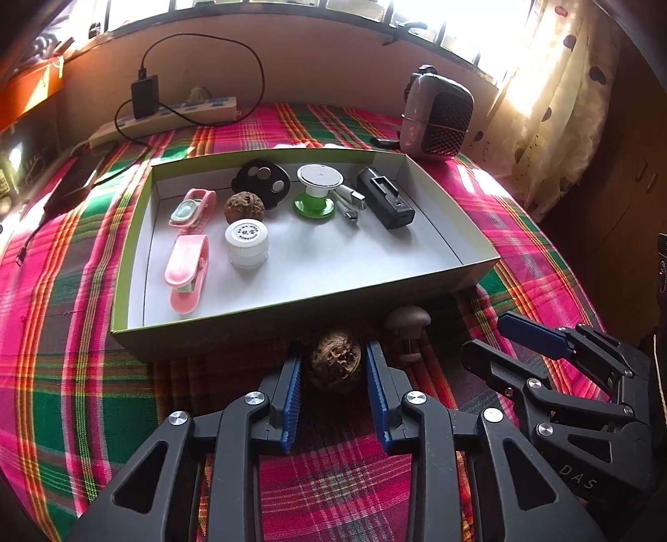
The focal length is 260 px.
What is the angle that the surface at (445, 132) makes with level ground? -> Roughly 86 deg.
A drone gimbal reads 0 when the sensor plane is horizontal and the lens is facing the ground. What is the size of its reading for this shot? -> Roughly 41 deg.
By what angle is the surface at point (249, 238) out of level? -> Roughly 0 deg.
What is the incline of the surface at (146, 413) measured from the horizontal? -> Roughly 0 deg.
